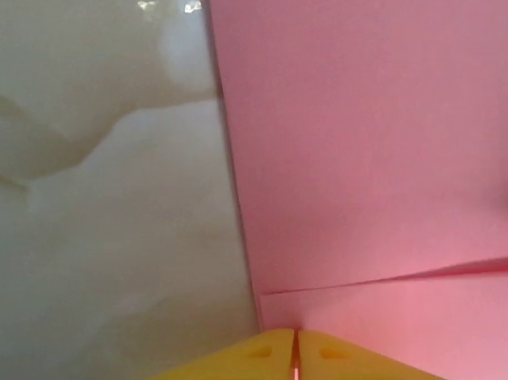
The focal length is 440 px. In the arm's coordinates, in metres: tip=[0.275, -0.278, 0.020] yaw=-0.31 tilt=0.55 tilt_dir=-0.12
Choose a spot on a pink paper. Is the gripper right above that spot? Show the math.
Pink paper: pixel (497, 334)
Spot straight below the gripper: (283, 333)
Gap right in the picture ≈ 0.079 m
Gap up in the picture ≈ -0.030 m
Picture right, in the arm's axes = (cos(yaw), sin(yaw)) = (cos(-0.31), sin(-0.31)) = (0.952, -0.305)
Picture up, in the arm's axes = (-sin(yaw), cos(yaw)) = (0.305, 0.952)
Move = gap right × picture right + gap up × picture up = 0.079 × (0.952, -0.305) + (-0.030) × (0.305, 0.952) = (0.066, -0.053) m
New position = tip + move = (0.275, -0.278) + (0.066, -0.053) = (0.341, -0.331) m
Distance to move = √(0.066² + (-0.053)²) = 0.085 m
Lined up (within 0.02 m)? 0.085 ≥ 0.02, so no
